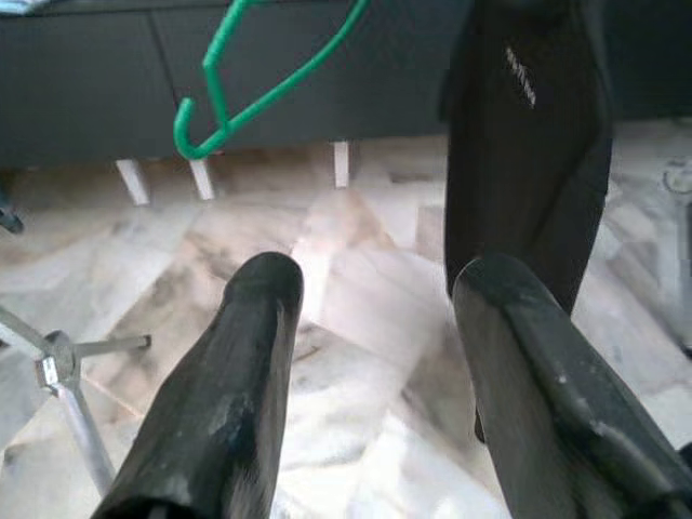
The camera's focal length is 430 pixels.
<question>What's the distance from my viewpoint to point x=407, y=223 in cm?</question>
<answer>121.8</answer>
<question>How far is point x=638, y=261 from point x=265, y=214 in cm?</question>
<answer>100.4</answer>
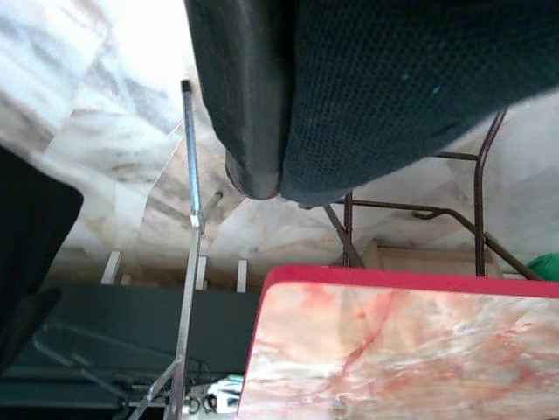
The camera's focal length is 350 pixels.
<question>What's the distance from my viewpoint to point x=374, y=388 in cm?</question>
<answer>49.7</answer>
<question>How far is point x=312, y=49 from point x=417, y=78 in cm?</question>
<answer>2.1</answer>
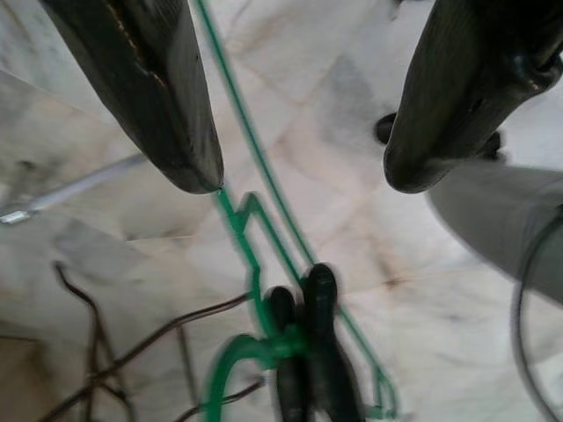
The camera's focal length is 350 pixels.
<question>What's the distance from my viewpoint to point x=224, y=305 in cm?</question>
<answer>95.4</answer>
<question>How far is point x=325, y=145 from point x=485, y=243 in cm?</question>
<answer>53.5</answer>
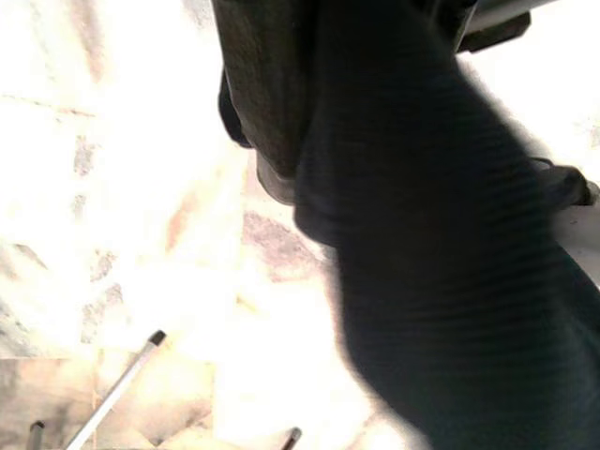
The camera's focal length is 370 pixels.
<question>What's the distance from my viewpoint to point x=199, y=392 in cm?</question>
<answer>96.8</answer>
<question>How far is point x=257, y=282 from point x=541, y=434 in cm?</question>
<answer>82.0</answer>
